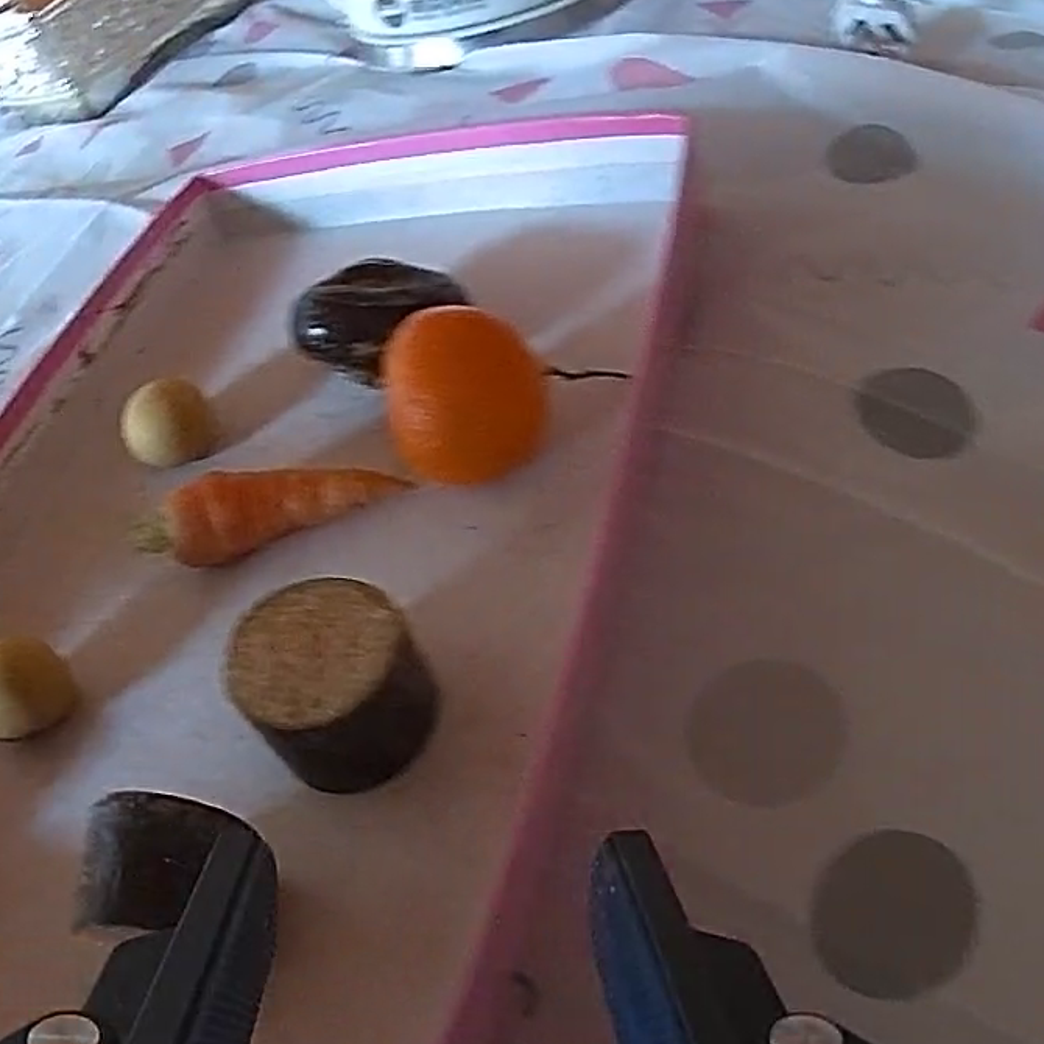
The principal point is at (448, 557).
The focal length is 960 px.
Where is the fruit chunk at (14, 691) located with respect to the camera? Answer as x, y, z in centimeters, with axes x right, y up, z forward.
(-9.4, -2.1, 20.5)
